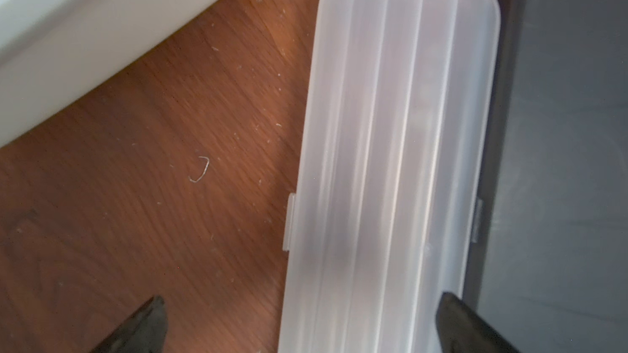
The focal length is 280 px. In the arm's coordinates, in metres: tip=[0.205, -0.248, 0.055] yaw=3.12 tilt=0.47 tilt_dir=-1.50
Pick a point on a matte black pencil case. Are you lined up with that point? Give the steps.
Matte black pencil case: pixel (589, 167)
Going straight down, the gripper lands at: (308, 254)
Gap right in the picture ~ 0.107 m
Gap up in the picture ~ 0.041 m
Picture right, in the arm's axes = (cos(yaw), sin(yaw)) = (cos(3.12), sin(3.12)) = (-1.000, 0.022)
Picture up, in the arm's axes = (-sin(yaw), cos(yaw)) = (-0.022, -1.000)
Move = gap right * picture right + gap up * picture up = 0.107 * (-1.000, 0.022) + 0.041 * (-0.022, -1.000) = (-0.108, -0.039) m
New position = tip + move = (0.205, -0.248) + (-0.108, -0.039) = (0.097, -0.287) m
Distance to move = sqrt((-0.108)**2 + (-0.039)**2) = 0.115 m
Lined up (within 0.02 m)? 0.115 >= 0.02, so no
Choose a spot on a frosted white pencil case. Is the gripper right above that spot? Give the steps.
Frosted white pencil case: pixel (387, 167)
Going straight down, the gripper lands at: (308, 254)
Gap right in the picture ~ 0.037 m
Gap up in the picture ~ 0.039 m
Picture right, in the arm's axes = (cos(yaw), sin(yaw)) = (cos(3.12), sin(3.12)) = (-1.000, 0.022)
Picture up, in the arm's axes = (-sin(yaw), cos(yaw)) = (-0.022, -1.000)
Move = gap right * picture right + gap up * picture up = 0.037 * (-1.000, 0.022) + 0.039 * (-0.022, -1.000) = (-0.038, -0.038) m
New position = tip + move = (0.205, -0.248) + (-0.038, -0.038) = (0.167, -0.286) m
Distance to move = sqrt((-0.038)**2 + (-0.038)**2) = 0.054 m
Lined up (within 0.02 m)? 0.054 >= 0.02, so no
